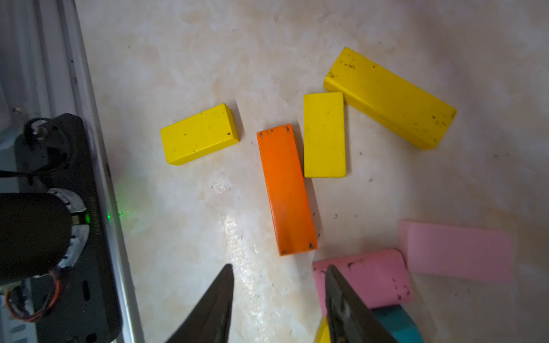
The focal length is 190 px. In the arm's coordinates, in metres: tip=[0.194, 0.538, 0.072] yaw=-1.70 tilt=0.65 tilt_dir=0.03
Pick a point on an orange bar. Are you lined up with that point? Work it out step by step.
Orange bar: at (292, 219)
Spot straight below the gripper: (283, 255)
Gap right in the picture ≈ 0.006 m
Gap up in the picture ≈ 0.024 m
Picture right, in the arm's axes = (cos(yaw), sin(yaw)) = (cos(-1.70), sin(-1.70)) = (-0.129, -0.992)
Picture up, in the arm's axes = (-sin(yaw), cos(yaw)) = (0.992, -0.129)
Move = gap right · picture right + gap up · picture up = 0.006 · (-0.129, -0.992) + 0.024 · (0.992, -0.129) = (0.023, -0.009) m
New position = tip + move = (0.194, 0.538) + (0.023, -0.009) = (0.217, 0.529) m
Length of the move = √(0.023² + (-0.009)²) = 0.025 m
Lined up (within 0.02 m)? 0.025 ≥ 0.02, so no
